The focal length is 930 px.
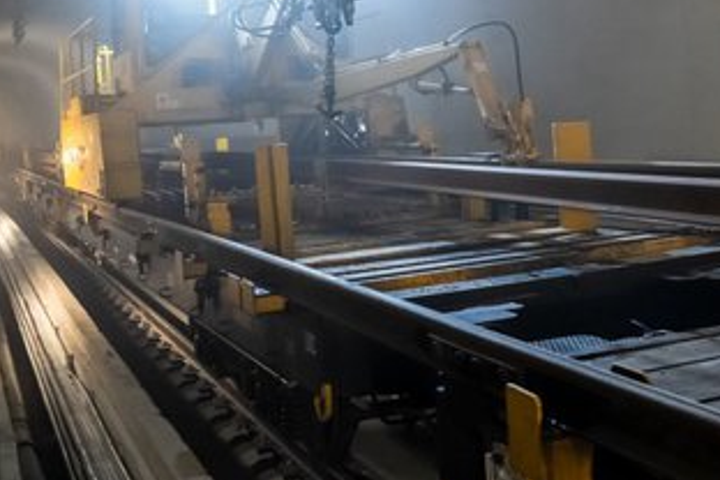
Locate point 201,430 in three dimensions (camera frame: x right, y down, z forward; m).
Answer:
(-0.98, 1.18, 6.16)

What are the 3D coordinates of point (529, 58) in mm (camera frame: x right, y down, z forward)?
(1628, -1737, 8739)

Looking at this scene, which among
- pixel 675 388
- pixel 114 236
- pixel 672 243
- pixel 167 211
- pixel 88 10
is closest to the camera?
pixel 675 388

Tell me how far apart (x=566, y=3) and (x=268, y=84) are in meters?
2.76

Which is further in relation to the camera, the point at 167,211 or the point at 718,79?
the point at 167,211

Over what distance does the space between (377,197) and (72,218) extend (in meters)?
8.26

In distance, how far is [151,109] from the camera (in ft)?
28.7

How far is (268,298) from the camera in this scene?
15.4ft

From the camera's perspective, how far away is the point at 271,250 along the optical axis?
5338 mm

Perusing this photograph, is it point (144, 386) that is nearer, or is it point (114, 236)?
point (144, 386)

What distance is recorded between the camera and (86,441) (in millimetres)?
5893

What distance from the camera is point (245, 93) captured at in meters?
8.47

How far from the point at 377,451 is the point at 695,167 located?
2398 millimetres

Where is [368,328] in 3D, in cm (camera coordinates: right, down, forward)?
(4, 33, 357)

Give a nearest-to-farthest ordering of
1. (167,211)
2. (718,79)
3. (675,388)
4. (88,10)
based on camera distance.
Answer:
(675,388) → (718,79) → (167,211) → (88,10)

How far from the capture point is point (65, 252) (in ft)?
52.9

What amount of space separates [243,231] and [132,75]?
10.8 feet

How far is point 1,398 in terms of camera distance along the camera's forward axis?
731cm

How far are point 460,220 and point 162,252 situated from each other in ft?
8.27

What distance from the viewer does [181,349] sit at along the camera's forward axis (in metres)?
7.70

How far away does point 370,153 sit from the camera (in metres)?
7.55

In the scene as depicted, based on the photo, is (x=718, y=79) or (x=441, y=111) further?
(x=441, y=111)

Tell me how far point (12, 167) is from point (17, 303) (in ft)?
79.4
